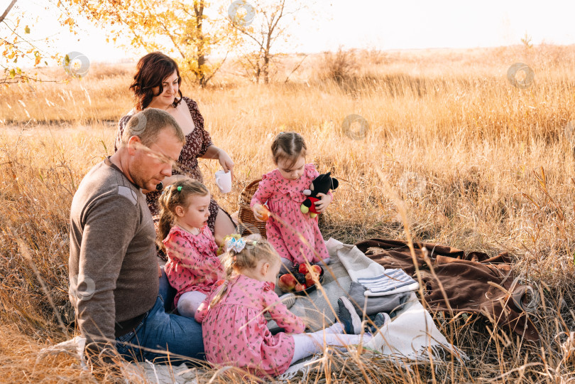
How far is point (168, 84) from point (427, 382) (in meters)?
2.71

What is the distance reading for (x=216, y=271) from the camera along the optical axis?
9.61 feet

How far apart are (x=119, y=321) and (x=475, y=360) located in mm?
1948

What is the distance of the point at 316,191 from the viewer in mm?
3609

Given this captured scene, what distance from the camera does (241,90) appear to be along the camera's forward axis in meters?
11.5

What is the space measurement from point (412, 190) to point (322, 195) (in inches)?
56.4

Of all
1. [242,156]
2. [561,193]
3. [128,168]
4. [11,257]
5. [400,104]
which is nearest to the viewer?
[128,168]

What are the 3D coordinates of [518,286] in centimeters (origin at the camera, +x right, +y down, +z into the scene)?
(150, 62, 283)

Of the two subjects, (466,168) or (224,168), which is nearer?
(224,168)

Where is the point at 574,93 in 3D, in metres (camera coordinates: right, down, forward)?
(3.78, -1.29, 5.73)

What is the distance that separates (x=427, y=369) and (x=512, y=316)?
2.07 ft

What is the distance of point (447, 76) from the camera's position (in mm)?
8859

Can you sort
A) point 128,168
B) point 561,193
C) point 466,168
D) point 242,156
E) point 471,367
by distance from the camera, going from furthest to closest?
point 242,156 > point 466,168 > point 561,193 > point 471,367 > point 128,168

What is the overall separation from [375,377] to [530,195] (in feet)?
9.13

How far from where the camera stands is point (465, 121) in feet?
19.5

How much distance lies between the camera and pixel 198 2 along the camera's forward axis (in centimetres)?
999

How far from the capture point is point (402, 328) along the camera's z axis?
260 cm

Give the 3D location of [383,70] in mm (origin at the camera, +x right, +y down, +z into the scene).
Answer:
(3362, -4255, 15227)

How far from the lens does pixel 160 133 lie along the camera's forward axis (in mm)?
2031

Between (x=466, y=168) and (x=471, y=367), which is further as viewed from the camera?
(x=466, y=168)

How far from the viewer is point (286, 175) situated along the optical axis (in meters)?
3.58

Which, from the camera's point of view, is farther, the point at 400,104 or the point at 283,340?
the point at 400,104

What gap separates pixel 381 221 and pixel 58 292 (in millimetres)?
2875
